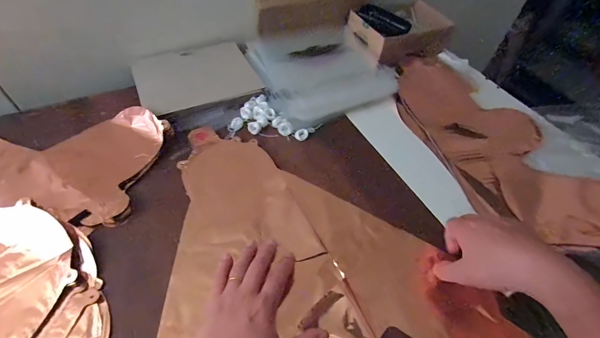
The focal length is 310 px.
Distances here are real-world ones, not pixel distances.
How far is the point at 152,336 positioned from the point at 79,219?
17.2 centimetres

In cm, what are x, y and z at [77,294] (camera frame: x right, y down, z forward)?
(-23.8, 13.4, 33.5)

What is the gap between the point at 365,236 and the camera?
1.347 ft

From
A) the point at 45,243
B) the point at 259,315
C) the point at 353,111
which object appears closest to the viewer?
the point at 259,315

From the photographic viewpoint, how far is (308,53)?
60.3cm

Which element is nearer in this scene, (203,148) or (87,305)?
(87,305)

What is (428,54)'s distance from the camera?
0.628m

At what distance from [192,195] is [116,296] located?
142mm

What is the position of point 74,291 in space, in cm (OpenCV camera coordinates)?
(-24.2, 13.1, 33.6)

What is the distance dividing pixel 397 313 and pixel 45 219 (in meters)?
0.422

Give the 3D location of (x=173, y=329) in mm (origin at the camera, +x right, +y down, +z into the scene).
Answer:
(-128, 163, 318)

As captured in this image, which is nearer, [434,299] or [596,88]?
[434,299]

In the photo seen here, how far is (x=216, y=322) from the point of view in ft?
1.008

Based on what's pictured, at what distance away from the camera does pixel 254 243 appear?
38.5 cm

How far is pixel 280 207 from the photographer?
16.66 inches

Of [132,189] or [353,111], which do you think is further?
[353,111]

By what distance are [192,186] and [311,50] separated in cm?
34.7

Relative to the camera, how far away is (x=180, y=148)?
0.465 meters

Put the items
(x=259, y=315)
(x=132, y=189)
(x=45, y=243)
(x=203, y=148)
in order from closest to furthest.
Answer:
1. (x=259, y=315)
2. (x=45, y=243)
3. (x=132, y=189)
4. (x=203, y=148)

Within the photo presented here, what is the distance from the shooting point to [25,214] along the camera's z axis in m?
0.364

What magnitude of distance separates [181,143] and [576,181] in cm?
59.5

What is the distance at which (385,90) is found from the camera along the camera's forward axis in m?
0.577

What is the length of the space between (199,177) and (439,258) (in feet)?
1.110
